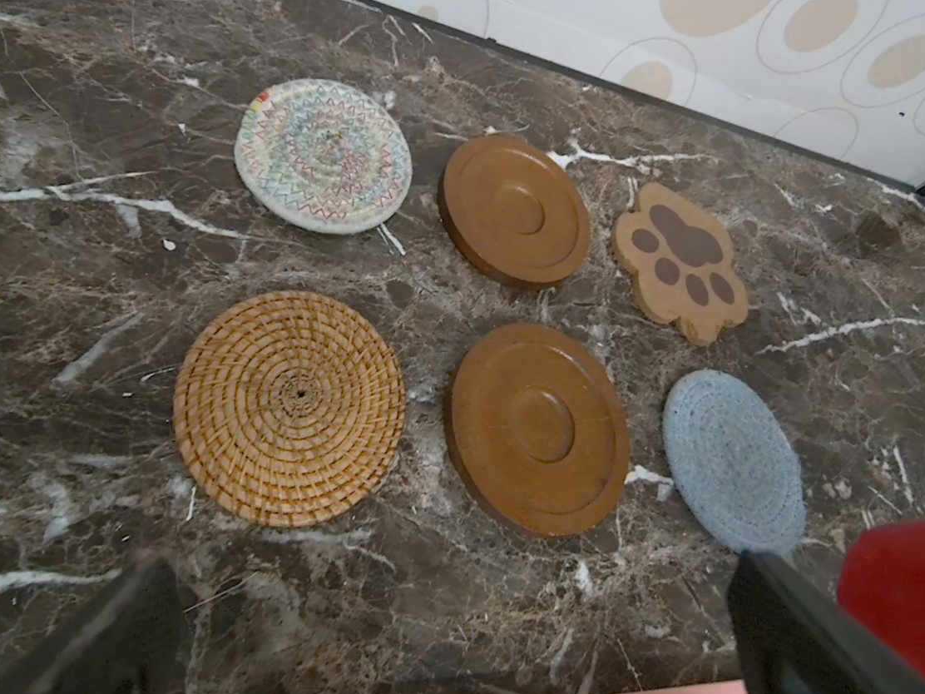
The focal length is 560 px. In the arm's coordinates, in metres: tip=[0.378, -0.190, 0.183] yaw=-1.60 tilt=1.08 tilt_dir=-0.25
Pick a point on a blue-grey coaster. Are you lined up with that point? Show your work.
Blue-grey coaster: at (730, 457)
Where the gripper would land if lowered vertically: (288, 635)
Offset right in the image ≈ 0.256 m
Offset up in the image ≈ 0.088 m
Image right, in the arm's axes = (cos(yaw), sin(yaw)) = (cos(-1.60), sin(-1.60)) = (-0.029, -1.000)
Image up, in the arm's axes = (-sin(yaw), cos(yaw)) = (1.000, -0.029)
Move = offset right · image right + offset up · image up = 0.256 · (-0.029, -1.000) + 0.088 · (1.000, -0.029) = (0.081, -0.259) m
Target = tip + move = (0.378, -0.190) + (0.081, -0.259) = (0.459, -0.449) m
Distance to move = √(0.081² + (-0.259)²) = 0.271 m
Lined up (within 0.02 m)? 0.271 ≥ 0.02, so no
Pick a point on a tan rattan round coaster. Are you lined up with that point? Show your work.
Tan rattan round coaster: at (287, 391)
Where the gripper would land if lowered vertically: (288, 635)
Offset right in the image ≈ -0.015 m
Offset up in the image ≈ 0.093 m
Image right, in the arm's axes = (cos(yaw), sin(yaw)) = (cos(-1.60), sin(-1.60)) = (-0.029, -1.000)
Image up, in the arm's axes = (-sin(yaw), cos(yaw)) = (1.000, -0.029)
Move = offset right · image right + offset up · image up = -0.015 · (-0.029, -1.000) + 0.093 · (1.000, -0.029) = (0.093, 0.012) m
Target = tip + move = (0.378, -0.190) + (0.093, 0.012) = (0.471, -0.178) m
Distance to move = √(0.093² + 0.012²) = 0.094 m
Lined up (within 0.02 m)? 0.094 ≥ 0.02, so no
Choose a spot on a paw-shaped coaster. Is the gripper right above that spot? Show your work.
Paw-shaped coaster: at (670, 239)
Where the gripper would land if lowered vertically: (288, 635)
Offset right in the image ≈ 0.245 m
Offset up in the image ≈ 0.239 m
Image right, in the arm's axes = (cos(yaw), sin(yaw)) = (cos(-1.60), sin(-1.60)) = (-0.029, -1.000)
Image up, in the arm's axes = (-sin(yaw), cos(yaw)) = (1.000, -0.029)
Move = offset right · image right + offset up · image up = 0.245 · (-0.029, -1.000) + 0.239 · (1.000, -0.029) = (0.232, -0.252) m
Target = tip + move = (0.378, -0.190) + (0.232, -0.252) = (0.610, -0.442) m
Distance to move = √(0.232² + (-0.252)²) = 0.343 m
Lined up (within 0.02 m)? 0.343 ≥ 0.02, so no
